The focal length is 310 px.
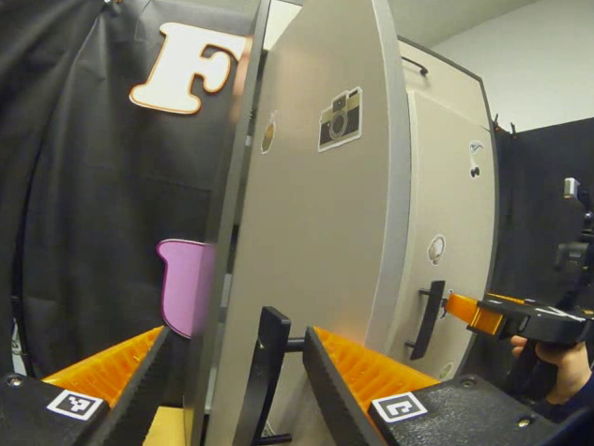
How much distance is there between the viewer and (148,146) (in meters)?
0.551

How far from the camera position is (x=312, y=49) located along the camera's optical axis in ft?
0.716

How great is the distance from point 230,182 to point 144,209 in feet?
1.091

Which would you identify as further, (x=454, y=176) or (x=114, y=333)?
(x=114, y=333)

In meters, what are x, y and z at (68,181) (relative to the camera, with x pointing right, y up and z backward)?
(-0.452, 0.086, -0.468)

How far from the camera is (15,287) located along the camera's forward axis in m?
0.378

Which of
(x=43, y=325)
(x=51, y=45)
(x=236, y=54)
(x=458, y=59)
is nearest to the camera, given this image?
(x=51, y=45)

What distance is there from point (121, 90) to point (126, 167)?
21.1 cm

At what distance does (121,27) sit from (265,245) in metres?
0.762

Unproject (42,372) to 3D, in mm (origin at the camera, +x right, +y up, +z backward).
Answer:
(-543, -417, -413)

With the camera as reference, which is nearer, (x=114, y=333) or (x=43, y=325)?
(x=43, y=325)

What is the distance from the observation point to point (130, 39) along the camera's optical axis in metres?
0.526

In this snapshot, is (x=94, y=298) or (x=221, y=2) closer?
(x=94, y=298)

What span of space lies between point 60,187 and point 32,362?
0.469m

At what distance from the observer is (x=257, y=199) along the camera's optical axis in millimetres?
289

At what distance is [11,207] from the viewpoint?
0.352 meters

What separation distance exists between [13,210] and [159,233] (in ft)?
1.006

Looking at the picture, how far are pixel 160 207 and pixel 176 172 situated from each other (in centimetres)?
8.9

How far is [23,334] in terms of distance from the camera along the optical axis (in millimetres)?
391

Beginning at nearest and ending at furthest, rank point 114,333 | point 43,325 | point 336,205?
point 336,205, point 43,325, point 114,333

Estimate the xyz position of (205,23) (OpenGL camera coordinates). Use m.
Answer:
(-0.216, 0.600, -0.600)

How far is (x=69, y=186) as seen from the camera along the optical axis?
47.0 cm

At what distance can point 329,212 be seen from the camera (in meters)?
0.170
